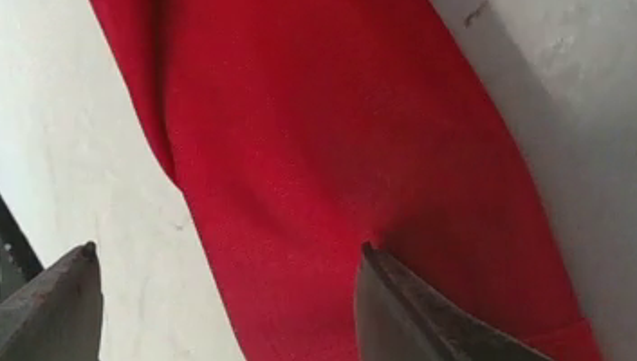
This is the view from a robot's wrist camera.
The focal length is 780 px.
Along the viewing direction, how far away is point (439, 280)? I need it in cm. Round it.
14 cm.
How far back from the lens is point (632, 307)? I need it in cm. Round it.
12 cm.
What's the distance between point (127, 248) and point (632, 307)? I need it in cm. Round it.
18 cm.
